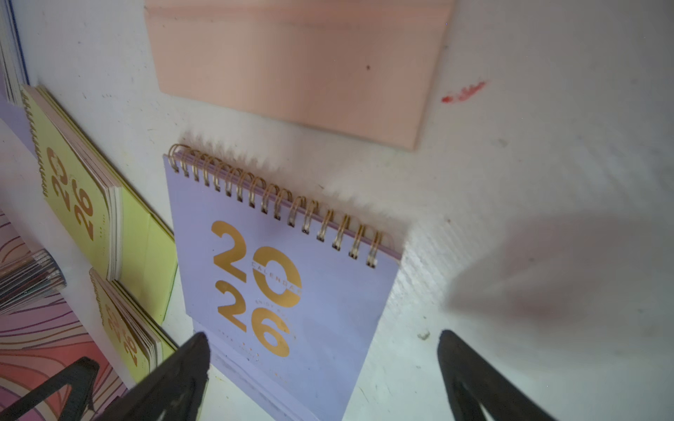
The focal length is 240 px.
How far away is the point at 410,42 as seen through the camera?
82 millimetres

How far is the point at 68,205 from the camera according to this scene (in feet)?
0.89

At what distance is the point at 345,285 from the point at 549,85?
10.9 cm

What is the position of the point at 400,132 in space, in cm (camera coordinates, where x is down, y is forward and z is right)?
(-2.9, 9.3, 2.9)

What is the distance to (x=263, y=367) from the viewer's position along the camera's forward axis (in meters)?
0.19

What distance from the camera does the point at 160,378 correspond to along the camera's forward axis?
6.5 centimetres

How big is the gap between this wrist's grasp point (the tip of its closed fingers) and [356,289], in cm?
3.7

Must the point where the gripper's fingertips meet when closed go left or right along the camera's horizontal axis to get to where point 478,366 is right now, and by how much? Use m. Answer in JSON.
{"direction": "right", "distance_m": 0.049}

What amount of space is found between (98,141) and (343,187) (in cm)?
24.0

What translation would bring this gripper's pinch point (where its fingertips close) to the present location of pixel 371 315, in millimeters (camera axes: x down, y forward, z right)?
(3, 33, 24)

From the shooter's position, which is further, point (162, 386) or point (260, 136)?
point (260, 136)

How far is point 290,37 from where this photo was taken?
10.1cm

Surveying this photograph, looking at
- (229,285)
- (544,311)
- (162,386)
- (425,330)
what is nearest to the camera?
(162,386)

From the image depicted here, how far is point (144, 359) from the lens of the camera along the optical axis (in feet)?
1.02

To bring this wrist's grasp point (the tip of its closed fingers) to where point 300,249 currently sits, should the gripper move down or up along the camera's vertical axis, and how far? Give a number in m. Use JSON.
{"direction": "up", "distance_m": 0.030}

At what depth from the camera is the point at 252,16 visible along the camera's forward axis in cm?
10.5

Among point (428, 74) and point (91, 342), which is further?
point (91, 342)

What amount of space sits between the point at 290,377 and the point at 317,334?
0.06 m

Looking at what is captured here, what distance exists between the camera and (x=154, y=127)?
167mm

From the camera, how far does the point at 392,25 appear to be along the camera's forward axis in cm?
8.2

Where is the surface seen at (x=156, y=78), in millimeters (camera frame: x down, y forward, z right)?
(-78, 149, -107)

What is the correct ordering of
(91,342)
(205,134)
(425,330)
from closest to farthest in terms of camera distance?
(425,330) < (205,134) < (91,342)

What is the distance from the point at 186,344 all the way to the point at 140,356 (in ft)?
1.12

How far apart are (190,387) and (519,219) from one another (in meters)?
0.13

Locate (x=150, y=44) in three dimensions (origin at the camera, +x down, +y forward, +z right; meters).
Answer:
(-0.093, 0.141, -0.105)

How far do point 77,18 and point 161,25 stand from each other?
0.321 feet

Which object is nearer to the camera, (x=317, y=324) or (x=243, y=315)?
(x=317, y=324)
